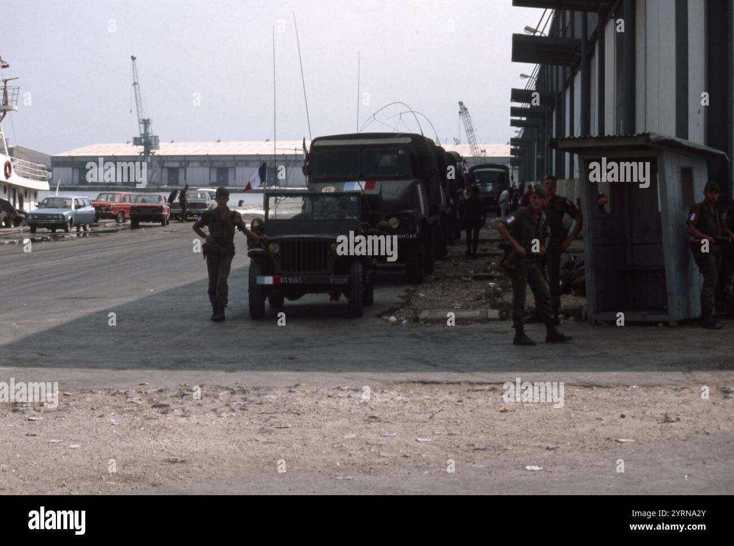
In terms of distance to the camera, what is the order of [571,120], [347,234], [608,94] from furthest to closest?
[571,120] → [608,94] → [347,234]

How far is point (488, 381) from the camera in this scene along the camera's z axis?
998 centimetres

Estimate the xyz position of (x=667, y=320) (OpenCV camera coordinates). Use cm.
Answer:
(400, 63, 1348)

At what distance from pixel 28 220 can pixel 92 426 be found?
37769 millimetres

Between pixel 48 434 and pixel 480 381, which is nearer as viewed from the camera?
pixel 48 434

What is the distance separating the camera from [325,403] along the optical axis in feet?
29.8

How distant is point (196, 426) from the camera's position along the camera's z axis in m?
8.27

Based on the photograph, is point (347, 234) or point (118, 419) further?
point (347, 234)

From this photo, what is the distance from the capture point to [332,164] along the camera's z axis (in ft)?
67.6

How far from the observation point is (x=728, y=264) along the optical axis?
14047mm

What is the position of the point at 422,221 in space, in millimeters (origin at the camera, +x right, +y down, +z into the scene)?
(1119, -1033, 20359)

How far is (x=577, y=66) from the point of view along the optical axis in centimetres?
3750

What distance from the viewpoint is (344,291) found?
1533cm

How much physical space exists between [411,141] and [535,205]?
8.98 metres

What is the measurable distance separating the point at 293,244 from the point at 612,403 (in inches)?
288

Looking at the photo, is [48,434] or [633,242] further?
[633,242]

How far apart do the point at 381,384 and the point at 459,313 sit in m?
5.61

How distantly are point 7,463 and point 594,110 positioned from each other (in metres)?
27.6

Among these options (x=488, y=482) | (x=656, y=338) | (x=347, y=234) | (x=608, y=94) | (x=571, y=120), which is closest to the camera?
(x=488, y=482)

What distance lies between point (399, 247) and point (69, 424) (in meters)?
12.3

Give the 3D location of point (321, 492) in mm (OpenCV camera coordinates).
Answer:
(-280, 1353, 6234)

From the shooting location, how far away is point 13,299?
19.0 metres

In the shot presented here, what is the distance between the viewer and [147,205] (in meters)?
50.8
